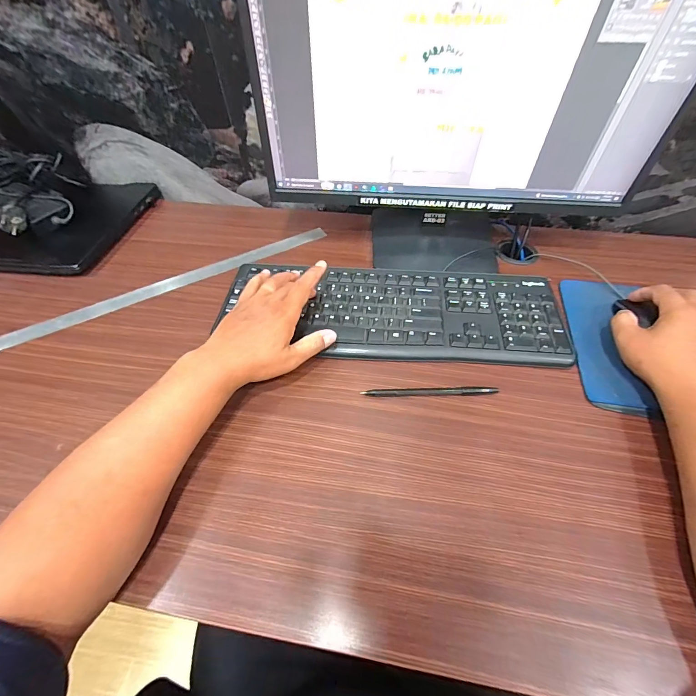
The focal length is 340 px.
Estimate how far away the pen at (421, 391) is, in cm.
38.2
